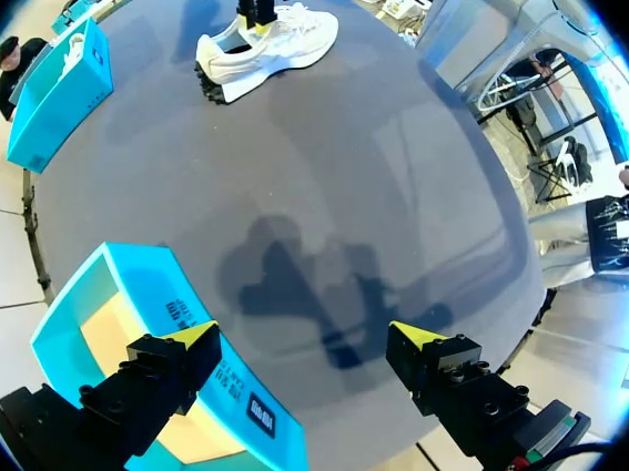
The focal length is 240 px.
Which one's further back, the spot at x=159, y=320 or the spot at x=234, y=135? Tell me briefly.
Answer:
the spot at x=234, y=135
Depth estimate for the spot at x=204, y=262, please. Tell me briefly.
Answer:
Depth: 11.9 inches.
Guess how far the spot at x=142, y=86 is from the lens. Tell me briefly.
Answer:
12.1 inches or so.
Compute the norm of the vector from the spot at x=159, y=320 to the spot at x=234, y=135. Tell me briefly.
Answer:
About 10.9 inches.
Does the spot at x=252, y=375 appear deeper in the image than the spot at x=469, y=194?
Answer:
no
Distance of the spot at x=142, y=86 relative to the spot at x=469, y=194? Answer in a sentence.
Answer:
I'd say 26.7 inches.
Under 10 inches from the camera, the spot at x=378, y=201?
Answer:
no
